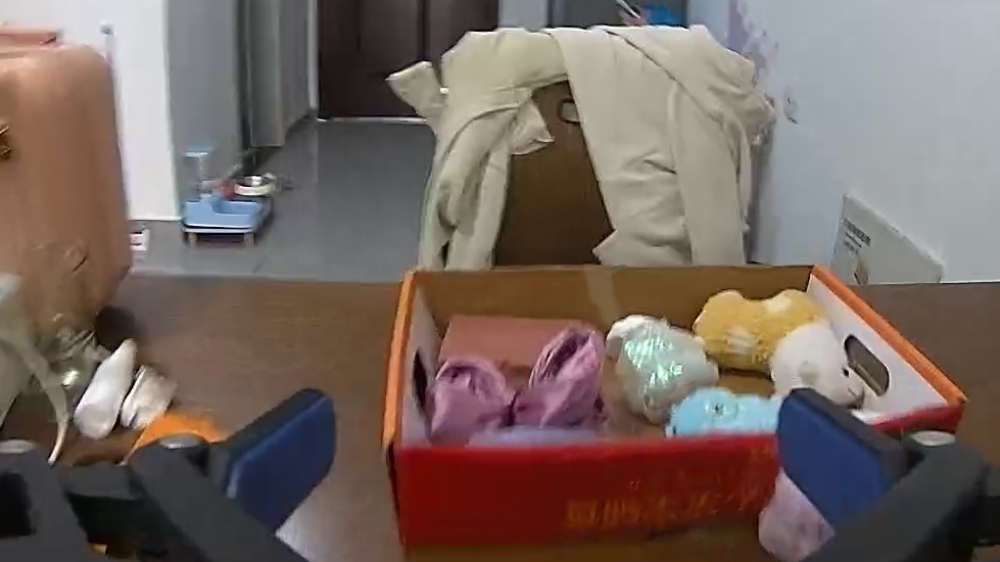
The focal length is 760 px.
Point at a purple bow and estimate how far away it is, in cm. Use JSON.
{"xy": [469, 397], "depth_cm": 44.8}
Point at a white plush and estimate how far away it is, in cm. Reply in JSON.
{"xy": [809, 357], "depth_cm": 50.3}
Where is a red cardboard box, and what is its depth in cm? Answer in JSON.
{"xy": [611, 485], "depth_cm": 37.0}
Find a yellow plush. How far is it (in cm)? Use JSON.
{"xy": [742, 333], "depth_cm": 54.9}
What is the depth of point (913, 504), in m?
0.078
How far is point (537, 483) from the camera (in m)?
0.364
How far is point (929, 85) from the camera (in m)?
1.268
